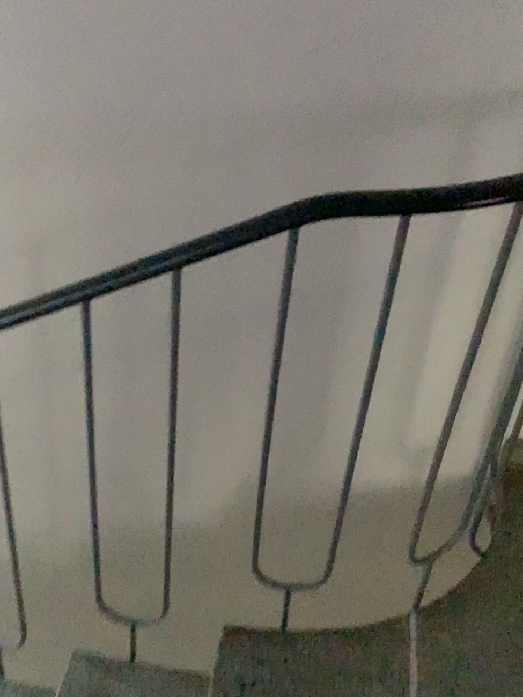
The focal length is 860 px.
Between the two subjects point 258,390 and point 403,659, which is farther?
point 258,390

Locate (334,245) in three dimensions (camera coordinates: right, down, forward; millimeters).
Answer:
(144, -203, 1699)

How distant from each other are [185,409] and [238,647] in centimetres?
54

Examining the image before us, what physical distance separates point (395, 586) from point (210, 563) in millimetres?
497

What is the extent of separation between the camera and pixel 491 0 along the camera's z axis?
1409 mm

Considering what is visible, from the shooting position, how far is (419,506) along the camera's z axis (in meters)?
1.60

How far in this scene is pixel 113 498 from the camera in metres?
2.09

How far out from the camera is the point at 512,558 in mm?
1840

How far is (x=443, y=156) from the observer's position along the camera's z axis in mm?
1564

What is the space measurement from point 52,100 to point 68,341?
1.73 feet

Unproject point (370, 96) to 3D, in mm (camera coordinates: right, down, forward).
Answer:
(190, -438, 1503)

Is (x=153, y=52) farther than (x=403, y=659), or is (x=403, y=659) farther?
(x=403, y=659)

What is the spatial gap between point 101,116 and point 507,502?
127 cm

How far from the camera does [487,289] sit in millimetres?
1319

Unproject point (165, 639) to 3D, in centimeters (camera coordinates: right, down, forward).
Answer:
(-27, 83, 244)

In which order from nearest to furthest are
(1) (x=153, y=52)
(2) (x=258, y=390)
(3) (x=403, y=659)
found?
(1) (x=153, y=52) < (3) (x=403, y=659) < (2) (x=258, y=390)

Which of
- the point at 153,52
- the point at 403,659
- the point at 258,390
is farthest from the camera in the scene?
the point at 258,390

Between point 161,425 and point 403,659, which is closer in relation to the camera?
point 403,659

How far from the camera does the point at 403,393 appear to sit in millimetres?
1911

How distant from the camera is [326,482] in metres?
2.06

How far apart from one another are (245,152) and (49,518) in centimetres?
109

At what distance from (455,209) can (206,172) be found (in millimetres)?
555

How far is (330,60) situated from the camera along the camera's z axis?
1.46m
